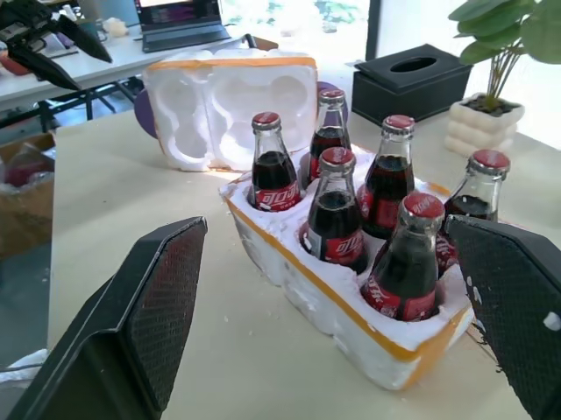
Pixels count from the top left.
Operator: What's the range from the camera to the cola bottles at [338, 219], in centimetres? Digits only.
Robot: 28.3
Operator: What's the range from the camera to point [301, 101], in centimetres? Digits only.
Robot: 50.2
Operator: What's the range from the camera to the crate at [342, 303], in centimetres? Digits only.
Robot: 27.2
Operator: What's the range from the camera to point [172, 249], in centimetres? Digits only.
Robot: 7.7
Operator: What's the range from the camera to point [385, 309], in centimetres? Digits only.
Robot: 26.1
Operator: What's the range from the camera to point [75, 136], in centimetres? Digits only.
Robot: 74.7
